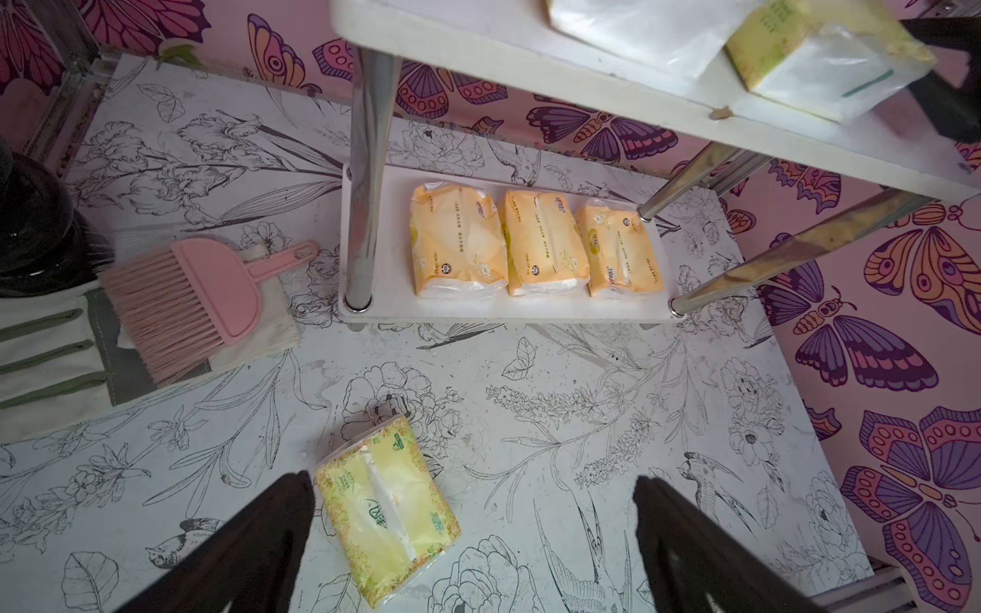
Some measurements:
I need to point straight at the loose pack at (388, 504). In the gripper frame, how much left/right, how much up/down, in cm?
8.0 cm to the left, 21.5 cm down.
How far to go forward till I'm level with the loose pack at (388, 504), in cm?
14.2 cm.
